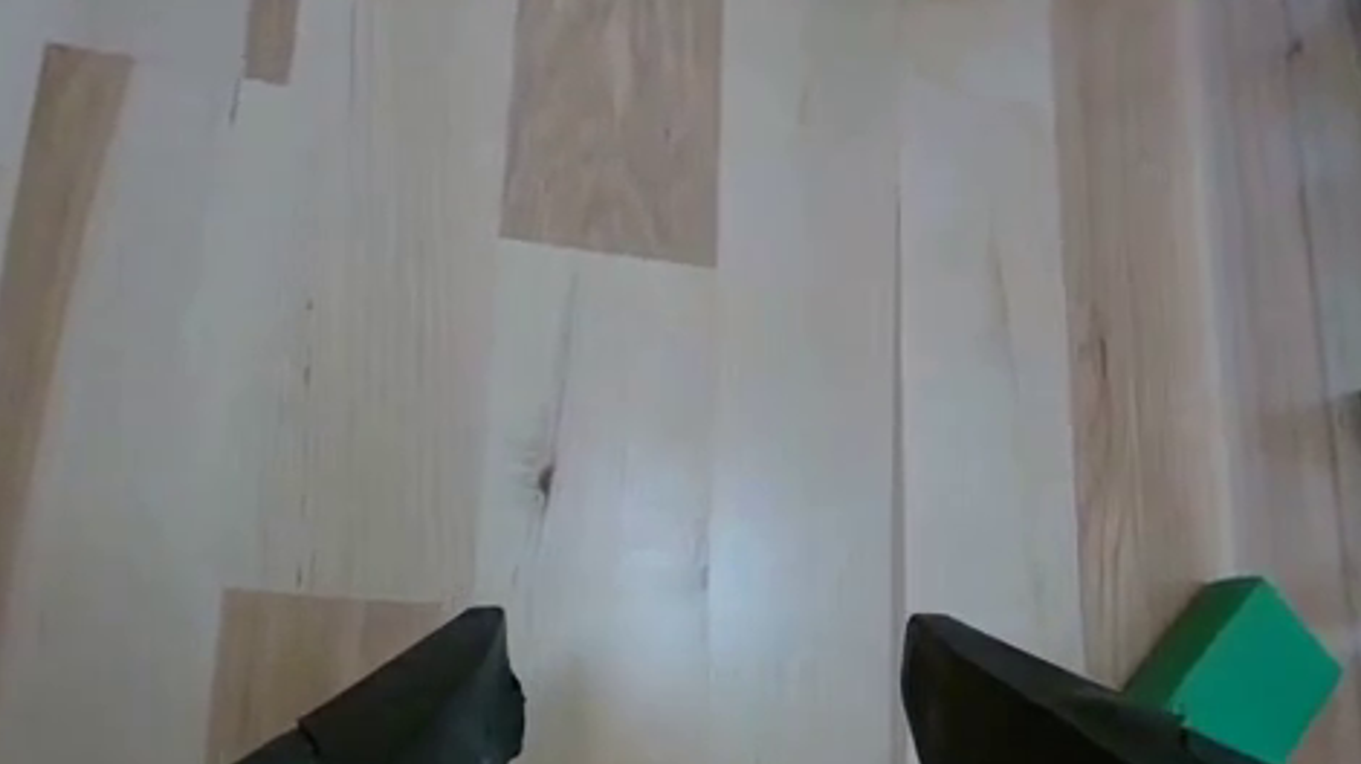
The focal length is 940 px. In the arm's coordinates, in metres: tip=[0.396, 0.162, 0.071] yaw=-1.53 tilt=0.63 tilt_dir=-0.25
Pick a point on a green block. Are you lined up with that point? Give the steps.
Green block: at (1240, 672)
Going straight down, the gripper lands at: (606, 674)
Gap right in the picture ~ 0.134 m
Gap up in the picture ~ 0.002 m
Picture right, in the arm's axes = (cos(yaw), sin(yaw)) = (cos(-1.53), sin(-1.53)) = (0.041, -0.999)
Picture up, in the arm's axes = (-sin(yaw), cos(yaw)) = (0.999, 0.041)
Move = gap right * picture right + gap up * picture up = 0.134 * (0.041, -0.999) + 0.002 * (0.999, 0.041) = (0.007, -0.134) m
Target = tip + move = (0.396, 0.162) + (0.007, -0.134) = (0.403, 0.028) m
Distance to move = sqrt(0.007**2 + (-0.134)**2) = 0.134 m
Lined up (within 0.02 m)? 0.134 >= 0.02, so no
